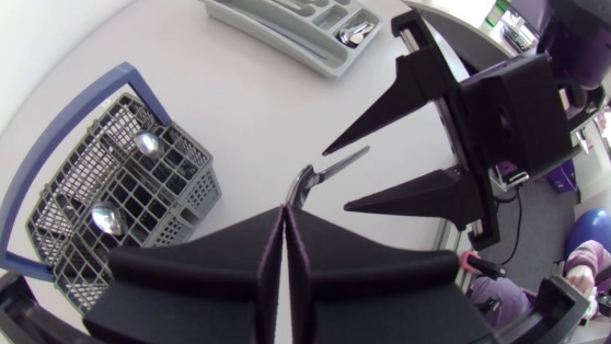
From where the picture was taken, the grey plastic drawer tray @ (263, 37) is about 423 millimeters away.
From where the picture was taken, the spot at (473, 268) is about 303 millimeters away.
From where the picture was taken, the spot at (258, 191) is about 338 millimeters away.
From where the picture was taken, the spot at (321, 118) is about 400 millimeters away.
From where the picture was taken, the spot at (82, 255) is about 153 millimeters away.
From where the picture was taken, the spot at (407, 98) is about 126 millimeters away.
